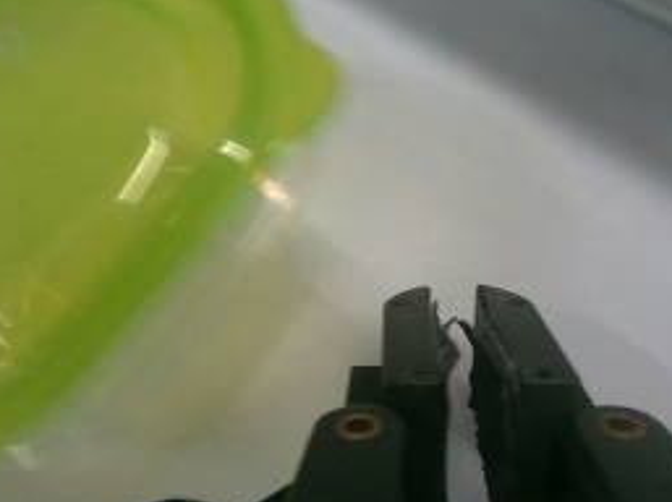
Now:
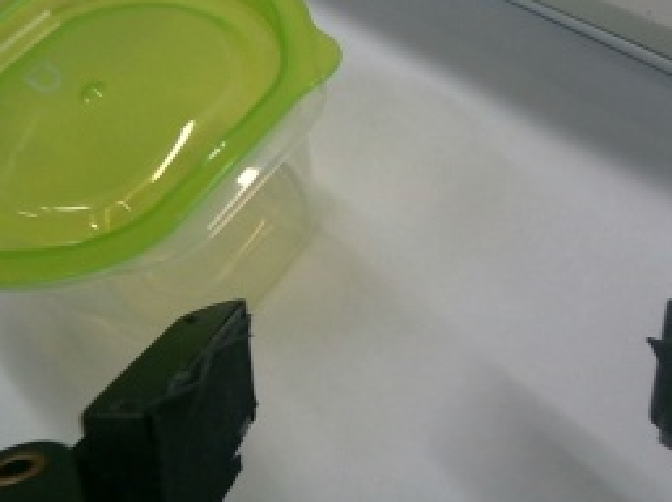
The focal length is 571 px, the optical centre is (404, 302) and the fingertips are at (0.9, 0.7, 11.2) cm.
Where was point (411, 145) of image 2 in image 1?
[431, 173]
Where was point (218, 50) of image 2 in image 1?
[155, 57]
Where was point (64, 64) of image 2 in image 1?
out of view
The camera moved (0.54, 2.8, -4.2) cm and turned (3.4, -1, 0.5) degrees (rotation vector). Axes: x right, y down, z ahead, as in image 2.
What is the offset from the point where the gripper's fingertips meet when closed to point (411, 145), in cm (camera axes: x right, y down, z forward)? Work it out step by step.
Match in image 1: (431, 173)
Lens distortion: small
Without the rotation = (431, 173) rotated by (-3.4, 1, -0.5) degrees = (440, 208)
Disparity in y = 208 - 145 = 63 px
Pixels from centre = 208 - 302 = -94 px
Depth = (focal length * move down - pixels from centre * move ahead) / disparity = (571 * 2.8 - (-94) * (-4.2)) / 63 = (1598.8 - 394.8) / 63 = 1204 / 63 = 19.1 cm
Right of the camera = (x - centre x) * depth / focal length = (411 - 404) * 19.1 / 571 = 0.2 cm
Down from the camera = (y - centre y) * depth / focal length = (145 - 302) * 19.1 / 571 = -5.3 cm
Offset = (right, down, depth) - fingertips = (0.2, -5.3, 19.1) - (0.9, 0.7, 11.2) = (-0.7, -6.0, 7.9) cm
Between the fingers? no
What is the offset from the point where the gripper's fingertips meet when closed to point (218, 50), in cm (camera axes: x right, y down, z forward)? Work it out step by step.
Match in image 1: (155, 57)
Lens distortion: small
Without the rotation = (155, 57) rotated by (-3.4, 1, -0.5) degrees = (170, 100)
Disparity in y = 100 - 50 = 50 px
Pixels from centre = 100 - 302 = -202 px
Depth = (focal length * move down - pixels from centre * move ahead) / disparity = (571 * 2.8 - (-202) * (-4.2)) / 50 = (1598.8 - 848.4) / 50 = 750.4 / 50 = 15.0 cm
Right of the camera = (x - centre x) * depth / focal length = (218 - 404) * 15.0 / 571 = -4.9 cm
Down from the camera = (y - centre y) * depth / focal length = (50 - 302) * 15.0 / 571 = -6.6 cm
Offset = (right, down, depth) - fingertips = (-4.9, -6.6, 15.0) - (0.9, 0.7, 11.2) = (-5.8, -7.3, 3.8) cm
Between the fingers? no
